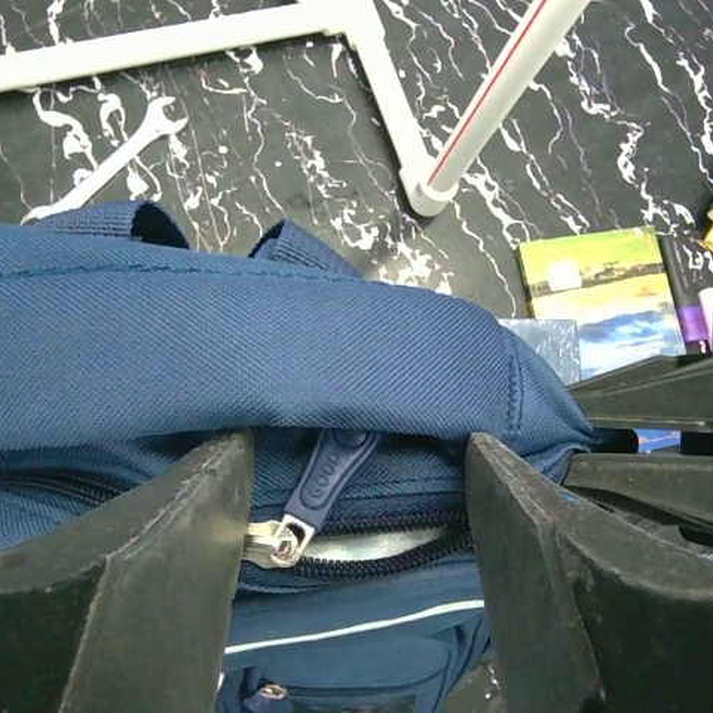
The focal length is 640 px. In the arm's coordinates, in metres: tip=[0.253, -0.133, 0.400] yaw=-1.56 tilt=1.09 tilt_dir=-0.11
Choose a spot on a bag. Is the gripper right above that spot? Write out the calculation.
Bag: at (8, 363)
Where the gripper would land: (355, 438)
Error right in the image ≈ -0.075 m
Error up in the image ≈ 0.014 m
Image right, in the arm's axes = (cos(yaw), sin(yaw)) = (cos(-1.56), sin(-1.56)) = (0.011, -1.000)
Image up, in the arm's axes = (-sin(yaw), cos(yaw)) = (1.000, 0.011)
Move = error right × image right + error up × image up = -0.075 × (0.011, -1.000) + 0.014 × (1.000, 0.011) = (0.013, 0.075) m
Goal = tip + move = (0.253, -0.133) + (0.013, 0.075) = (0.266, -0.058) m
Length of the move = √(0.013² + 0.075²) = 0.076 m
Lined up (within 0.02 m)? 0.076 ≥ 0.02, so no
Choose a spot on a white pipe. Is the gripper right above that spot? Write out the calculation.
White pipe: at (510, 73)
Where the gripper would land: (355, 438)
Error right in the image ≈ 0.130 m
Error up in the image ≈ 0.233 m
Image right, in the arm's axes = (cos(yaw), sin(yaw)) = (cos(-1.56), sin(-1.56)) = (0.011, -1.000)
Image up, in the arm's axes = (-sin(yaw), cos(yaw)) = (1.000, 0.011)
Move = error right × image right + error up × image up = 0.130 × (0.011, -1.000) + 0.233 × (1.000, 0.011) = (0.234, -0.127) m
Goal = tip + move = (0.253, -0.133) + (0.234, -0.127) = (0.487, -0.260) m
Length of the move = √(0.234² + (-0.127)²) = 0.266 m
Lined up (within 0.02 m)? 0.266 ≥ 0.02, so no
